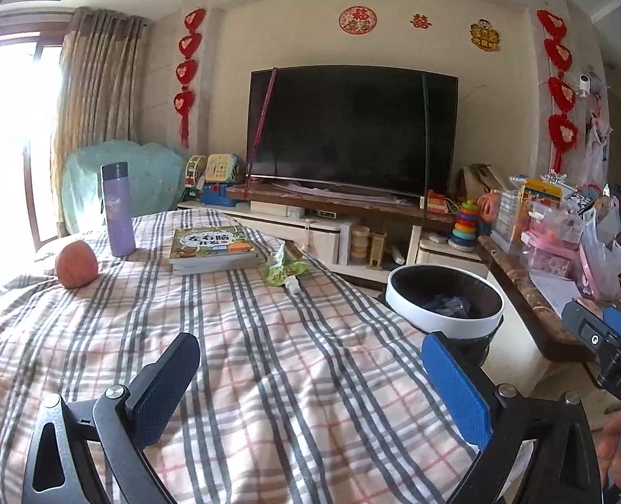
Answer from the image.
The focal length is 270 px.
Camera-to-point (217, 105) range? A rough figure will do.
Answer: Approximately 1.7 meters.
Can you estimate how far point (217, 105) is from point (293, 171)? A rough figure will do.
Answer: That's roughly 0.8 meters.
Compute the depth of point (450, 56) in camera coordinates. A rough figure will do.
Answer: 1.2 meters.
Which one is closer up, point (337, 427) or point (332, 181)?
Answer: point (337, 427)
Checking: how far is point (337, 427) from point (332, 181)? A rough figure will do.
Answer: Somewhere around 1.4 meters.
